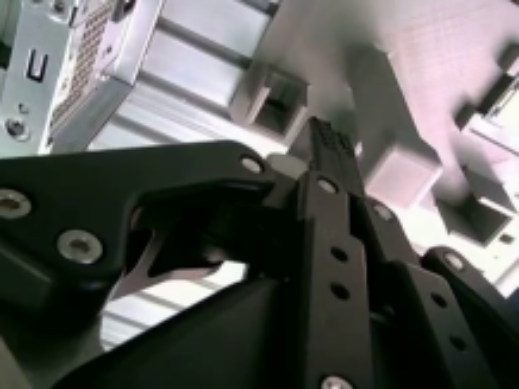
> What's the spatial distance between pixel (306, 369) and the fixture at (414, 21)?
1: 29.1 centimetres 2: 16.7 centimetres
1
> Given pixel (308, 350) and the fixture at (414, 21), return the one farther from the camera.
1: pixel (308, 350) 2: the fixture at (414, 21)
2
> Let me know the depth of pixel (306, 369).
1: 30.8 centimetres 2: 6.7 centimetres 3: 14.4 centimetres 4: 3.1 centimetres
2
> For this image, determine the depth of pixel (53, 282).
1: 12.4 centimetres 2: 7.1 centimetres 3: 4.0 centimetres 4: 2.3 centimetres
2
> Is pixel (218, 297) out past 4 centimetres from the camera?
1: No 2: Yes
2
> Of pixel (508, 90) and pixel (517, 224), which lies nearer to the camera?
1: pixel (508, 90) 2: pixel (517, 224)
1
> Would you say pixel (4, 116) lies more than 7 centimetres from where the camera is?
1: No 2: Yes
2
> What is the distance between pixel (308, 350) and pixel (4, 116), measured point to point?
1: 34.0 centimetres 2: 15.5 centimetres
2
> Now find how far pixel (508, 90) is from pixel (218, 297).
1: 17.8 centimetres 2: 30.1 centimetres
2
